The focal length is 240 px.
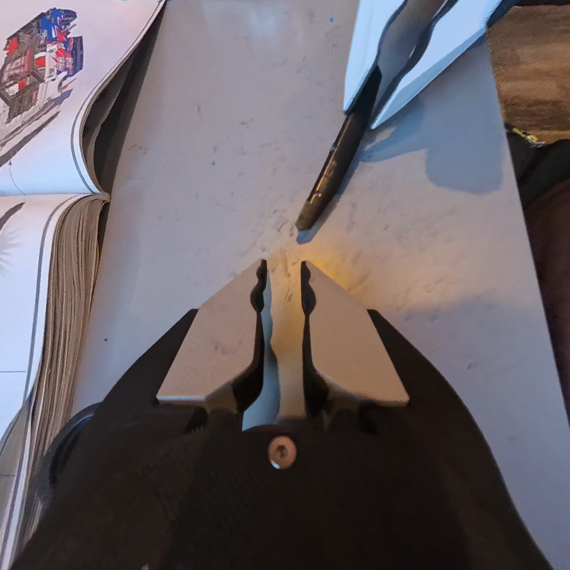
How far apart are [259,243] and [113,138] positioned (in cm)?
16.0

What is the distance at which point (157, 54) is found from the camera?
0.221 metres

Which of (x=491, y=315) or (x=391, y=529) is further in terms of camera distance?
(x=491, y=315)

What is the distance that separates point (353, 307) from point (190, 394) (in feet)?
0.212

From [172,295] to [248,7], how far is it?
280 mm

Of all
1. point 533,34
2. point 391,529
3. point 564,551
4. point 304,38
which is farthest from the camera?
point 533,34

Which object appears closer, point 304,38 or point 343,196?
point 343,196

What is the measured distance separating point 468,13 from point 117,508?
0.225 m

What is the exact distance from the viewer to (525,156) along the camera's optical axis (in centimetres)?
25.9

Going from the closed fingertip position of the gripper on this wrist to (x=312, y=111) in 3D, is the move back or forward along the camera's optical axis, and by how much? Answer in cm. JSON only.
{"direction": "forward", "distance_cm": 3.7}

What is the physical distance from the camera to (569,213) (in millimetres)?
159

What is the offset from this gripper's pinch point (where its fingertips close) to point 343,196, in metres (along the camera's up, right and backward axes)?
(0.047, 0.041, -0.016)

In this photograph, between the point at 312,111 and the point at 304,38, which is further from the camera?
the point at 304,38

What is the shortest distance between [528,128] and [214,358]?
4.706 feet

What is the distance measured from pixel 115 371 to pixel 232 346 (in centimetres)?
11.9

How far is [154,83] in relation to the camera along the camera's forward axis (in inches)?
8.33

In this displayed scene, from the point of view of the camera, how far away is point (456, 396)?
6.4cm

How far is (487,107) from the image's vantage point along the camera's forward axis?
0.176 meters

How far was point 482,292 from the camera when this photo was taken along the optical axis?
0.471 feet

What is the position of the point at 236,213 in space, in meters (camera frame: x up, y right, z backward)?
(0.052, -0.035, -0.172)

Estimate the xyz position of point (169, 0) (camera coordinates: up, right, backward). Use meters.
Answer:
(0.285, -0.116, -0.239)

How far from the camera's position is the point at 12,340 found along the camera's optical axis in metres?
0.134

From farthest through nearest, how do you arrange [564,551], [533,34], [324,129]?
[533,34] > [324,129] > [564,551]

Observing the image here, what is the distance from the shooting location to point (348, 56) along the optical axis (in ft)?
0.656

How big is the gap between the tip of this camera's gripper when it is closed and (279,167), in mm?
77

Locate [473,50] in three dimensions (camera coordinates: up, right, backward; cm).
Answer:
(18.6, 15.0, -19.0)

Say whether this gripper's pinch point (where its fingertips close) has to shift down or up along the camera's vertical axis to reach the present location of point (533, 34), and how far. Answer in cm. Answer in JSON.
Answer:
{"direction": "up", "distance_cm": 106.6}
